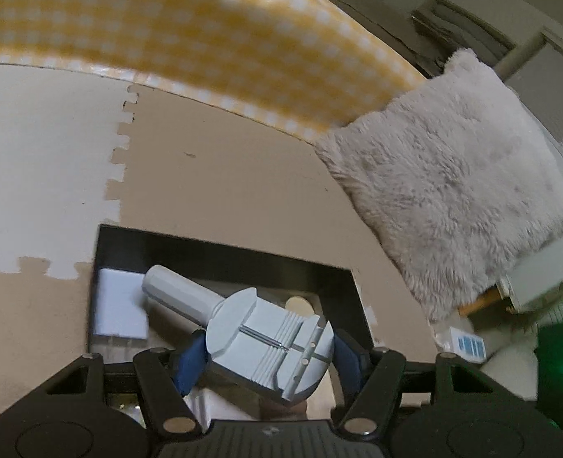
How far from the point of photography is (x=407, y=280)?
44.0 centimetres

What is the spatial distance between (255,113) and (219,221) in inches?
9.55

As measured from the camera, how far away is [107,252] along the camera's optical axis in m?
0.162

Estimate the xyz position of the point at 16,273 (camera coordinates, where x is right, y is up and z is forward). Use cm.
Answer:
(-18.5, -2.4, 15.2)

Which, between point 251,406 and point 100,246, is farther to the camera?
point 251,406

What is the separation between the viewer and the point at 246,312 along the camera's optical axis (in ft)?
0.460

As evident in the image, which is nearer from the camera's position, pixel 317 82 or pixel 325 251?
pixel 325 251

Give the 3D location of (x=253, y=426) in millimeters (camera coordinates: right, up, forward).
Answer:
(-6, -42, 56)

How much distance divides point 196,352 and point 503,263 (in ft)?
1.532

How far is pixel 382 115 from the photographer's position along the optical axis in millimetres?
468

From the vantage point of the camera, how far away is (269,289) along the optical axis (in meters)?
0.249

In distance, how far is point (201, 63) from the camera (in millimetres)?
364

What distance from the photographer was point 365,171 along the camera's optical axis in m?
0.462

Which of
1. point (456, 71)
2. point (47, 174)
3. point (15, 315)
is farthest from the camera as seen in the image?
point (456, 71)

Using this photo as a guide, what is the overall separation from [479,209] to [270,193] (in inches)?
11.60

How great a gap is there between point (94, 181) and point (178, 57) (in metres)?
0.220

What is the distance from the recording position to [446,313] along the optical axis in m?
0.435

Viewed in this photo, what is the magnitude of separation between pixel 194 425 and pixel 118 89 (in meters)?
0.402

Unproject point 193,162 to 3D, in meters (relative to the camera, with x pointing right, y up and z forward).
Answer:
(-0.097, 0.076, 0.325)

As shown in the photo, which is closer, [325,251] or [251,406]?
[251,406]

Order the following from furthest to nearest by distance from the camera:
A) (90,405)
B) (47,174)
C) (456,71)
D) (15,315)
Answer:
(456,71), (47,174), (15,315), (90,405)

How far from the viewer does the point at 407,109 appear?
44.0 cm

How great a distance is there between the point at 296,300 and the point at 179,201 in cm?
14.5
